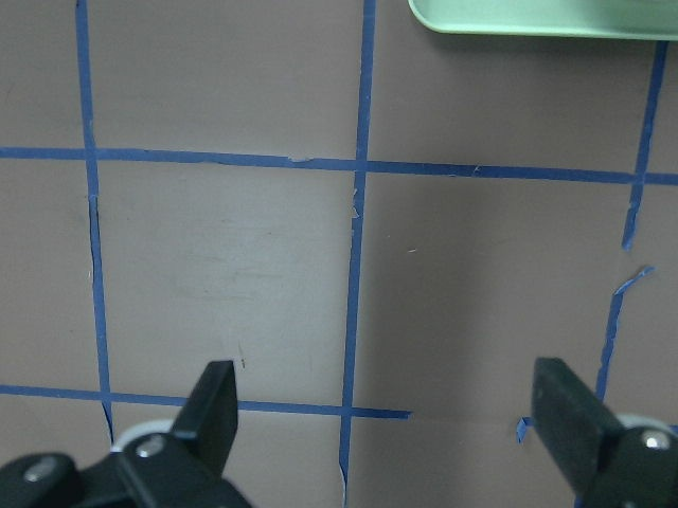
Question: Which is closer to where the photo was taken from, the surface at (448, 309) or the surface at (589, 396)? Reply in plain English.
Answer: Between the surface at (448, 309) and the surface at (589, 396), the lens is nearest to the surface at (589, 396).

Question: Report the depth value at the surface at (266, 442). Reply in plain English.
Answer: The surface at (266, 442) lies at roughly 49.6 cm from the camera.

Question: So how far away from us is the surface at (82, 379) in this picture? Reply in plain English.
Answer: In camera coordinates, the surface at (82, 379) has a depth of 48.8 cm.

